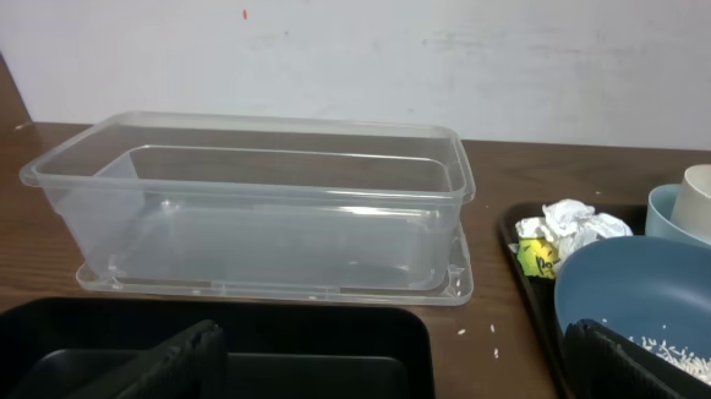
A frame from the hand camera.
How much more must the gripper move forward for its fingers to be level with the dark-blue bowl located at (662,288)?
Answer:
approximately 0.188 metres
tool tip to the tissue, distance please
Answer:
approximately 0.320 metres
From the jaws, how far left or right is the dark-blue bowl?
Answer:
right 0.220 metres
